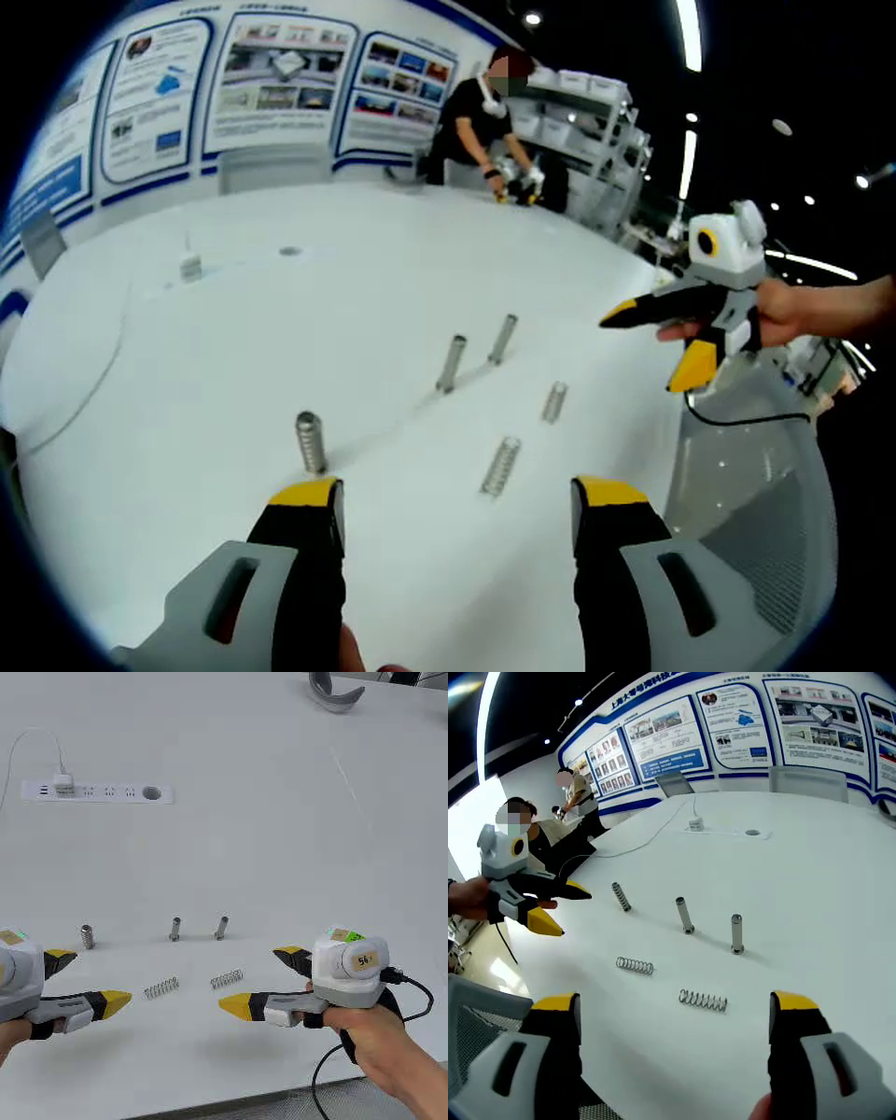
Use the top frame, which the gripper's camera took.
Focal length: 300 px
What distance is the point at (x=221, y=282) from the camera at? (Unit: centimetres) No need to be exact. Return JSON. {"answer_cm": 30}
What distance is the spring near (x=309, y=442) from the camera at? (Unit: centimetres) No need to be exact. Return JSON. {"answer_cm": 15}
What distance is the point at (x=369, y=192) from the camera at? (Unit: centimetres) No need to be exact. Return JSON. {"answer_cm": 85}
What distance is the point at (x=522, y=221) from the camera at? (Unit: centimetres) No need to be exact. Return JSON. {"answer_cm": 102}
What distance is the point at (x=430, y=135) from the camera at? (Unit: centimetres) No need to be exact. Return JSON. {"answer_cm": 219}
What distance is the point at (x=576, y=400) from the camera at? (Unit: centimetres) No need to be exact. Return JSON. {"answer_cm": 30}
